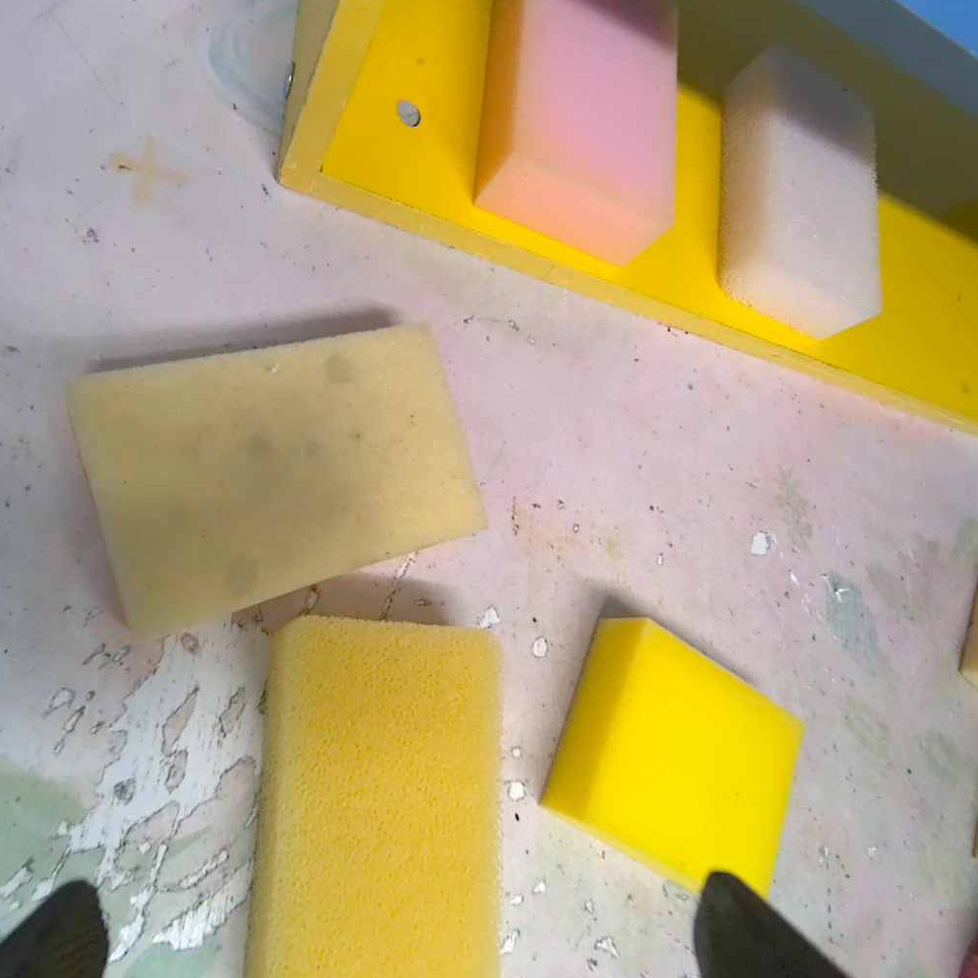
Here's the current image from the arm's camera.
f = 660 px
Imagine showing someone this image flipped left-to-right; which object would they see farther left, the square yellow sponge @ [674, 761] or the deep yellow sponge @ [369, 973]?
the square yellow sponge
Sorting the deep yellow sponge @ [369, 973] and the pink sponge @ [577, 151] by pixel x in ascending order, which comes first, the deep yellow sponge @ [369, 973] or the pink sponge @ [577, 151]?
the deep yellow sponge
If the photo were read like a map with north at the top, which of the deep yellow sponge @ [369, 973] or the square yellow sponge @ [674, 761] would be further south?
the deep yellow sponge
